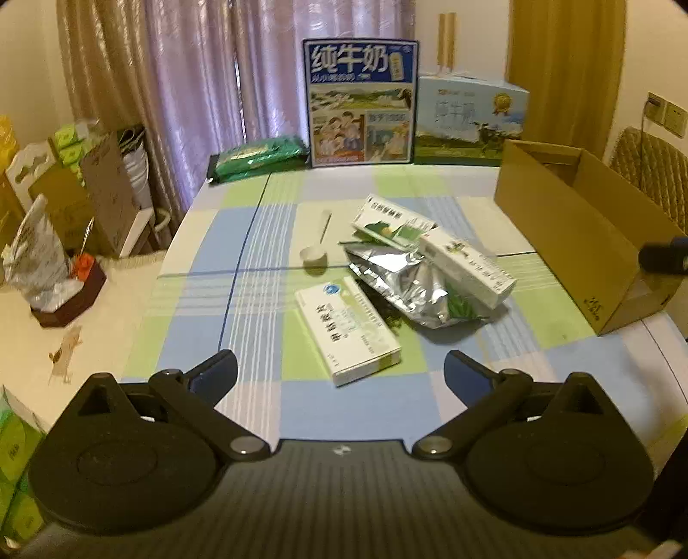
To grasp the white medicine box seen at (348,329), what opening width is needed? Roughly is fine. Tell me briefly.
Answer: About 0.07 m across.
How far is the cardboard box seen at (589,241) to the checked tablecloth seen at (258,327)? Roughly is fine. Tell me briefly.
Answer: Best guess: 0.43 m.
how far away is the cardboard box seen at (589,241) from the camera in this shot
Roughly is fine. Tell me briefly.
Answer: Close to 0.32 m.
